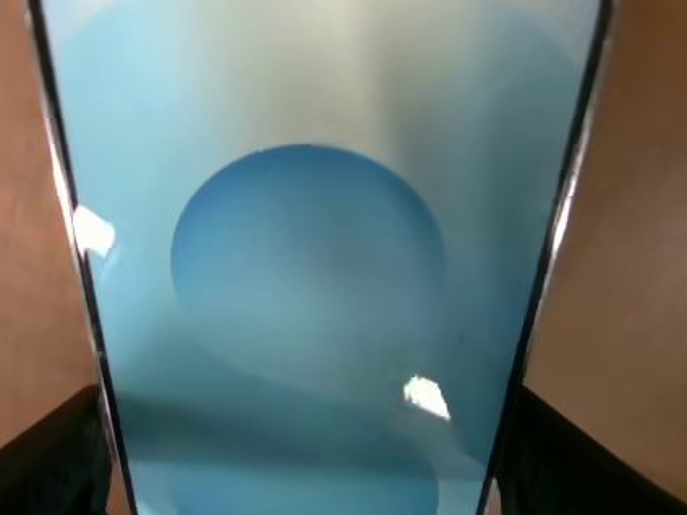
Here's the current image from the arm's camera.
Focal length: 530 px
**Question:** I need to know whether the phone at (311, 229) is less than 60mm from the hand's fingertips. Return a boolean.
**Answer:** true

